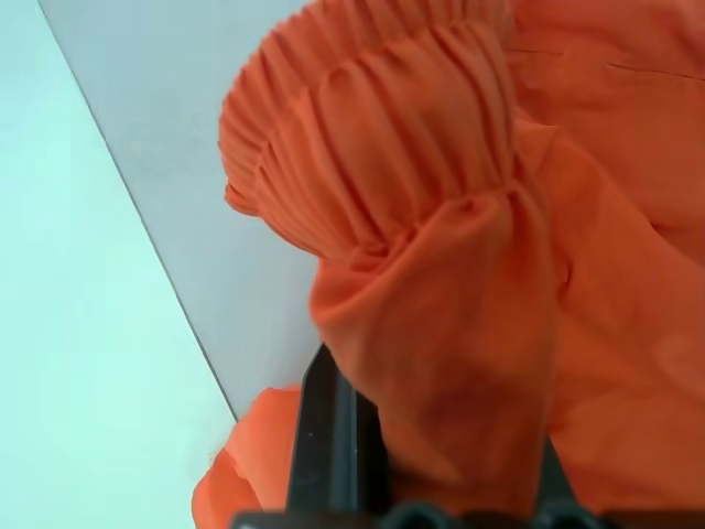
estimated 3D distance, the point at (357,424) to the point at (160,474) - 304 millimetres
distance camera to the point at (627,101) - 153 millimetres
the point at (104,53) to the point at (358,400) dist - 376 millimetres
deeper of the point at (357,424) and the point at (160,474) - the point at (160,474)
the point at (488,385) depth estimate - 67 millimetres
